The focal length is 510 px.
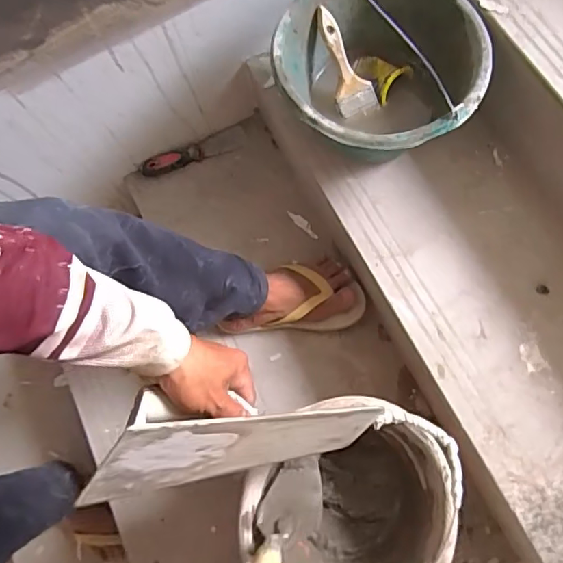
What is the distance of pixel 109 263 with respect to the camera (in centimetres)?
50.9

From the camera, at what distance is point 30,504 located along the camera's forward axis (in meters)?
0.992

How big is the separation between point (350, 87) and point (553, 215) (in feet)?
1.120

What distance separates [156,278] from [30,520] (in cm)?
62.5

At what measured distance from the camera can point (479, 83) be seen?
0.575 m

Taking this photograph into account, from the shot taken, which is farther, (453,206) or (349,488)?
(349,488)

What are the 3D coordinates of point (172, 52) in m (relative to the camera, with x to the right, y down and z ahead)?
(-0.159, -0.338, 0.718)

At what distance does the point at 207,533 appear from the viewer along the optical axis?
3.277 ft

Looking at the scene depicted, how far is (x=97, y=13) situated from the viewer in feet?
1.971

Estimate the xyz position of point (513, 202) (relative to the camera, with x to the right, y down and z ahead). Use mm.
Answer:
(339, -119, 713)

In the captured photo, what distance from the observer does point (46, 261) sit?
1.381 ft

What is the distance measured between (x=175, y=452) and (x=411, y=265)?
0.404 meters

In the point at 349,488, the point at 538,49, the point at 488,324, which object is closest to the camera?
the point at 538,49

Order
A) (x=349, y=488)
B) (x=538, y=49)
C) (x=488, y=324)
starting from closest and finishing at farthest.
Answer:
(x=538, y=49) → (x=488, y=324) → (x=349, y=488)

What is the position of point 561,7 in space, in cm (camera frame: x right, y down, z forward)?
(36.9, -36.0, 59.0)

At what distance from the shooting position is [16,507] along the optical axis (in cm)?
94.4

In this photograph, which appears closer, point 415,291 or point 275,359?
point 415,291

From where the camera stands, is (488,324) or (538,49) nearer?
(538,49)

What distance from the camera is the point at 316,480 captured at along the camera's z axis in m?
0.707

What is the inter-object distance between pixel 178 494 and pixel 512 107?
864 mm

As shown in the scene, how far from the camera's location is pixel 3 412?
1.258 m

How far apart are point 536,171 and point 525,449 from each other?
1.197ft

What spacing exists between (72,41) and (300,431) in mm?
534
